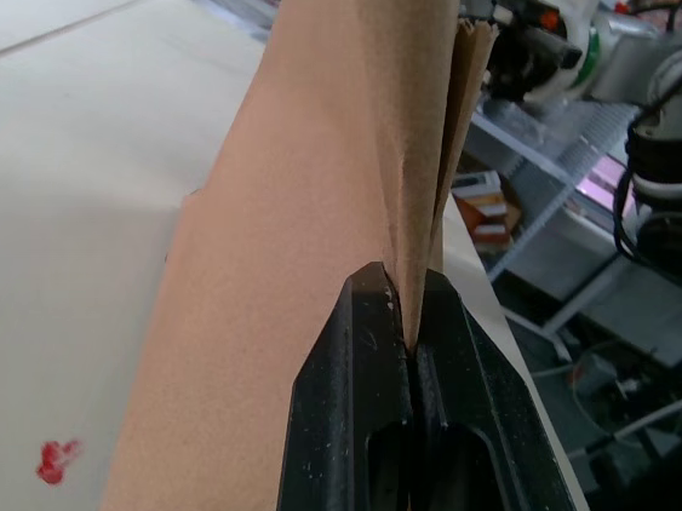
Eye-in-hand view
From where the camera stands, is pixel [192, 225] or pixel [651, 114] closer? pixel [192, 225]
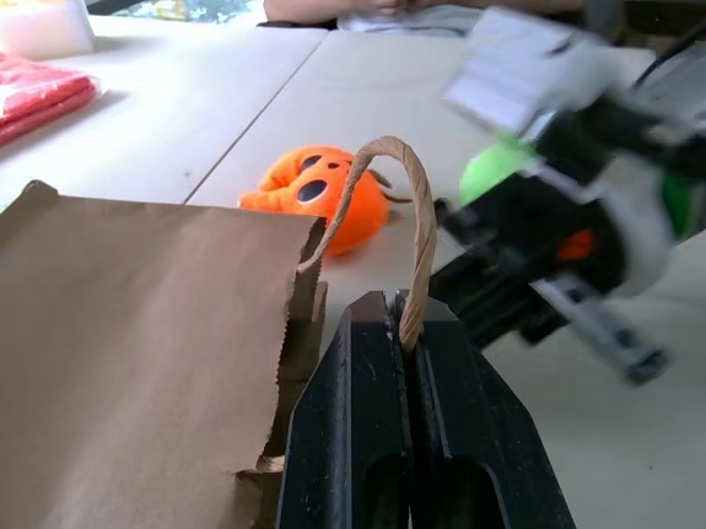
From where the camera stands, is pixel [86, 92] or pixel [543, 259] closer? pixel [543, 259]
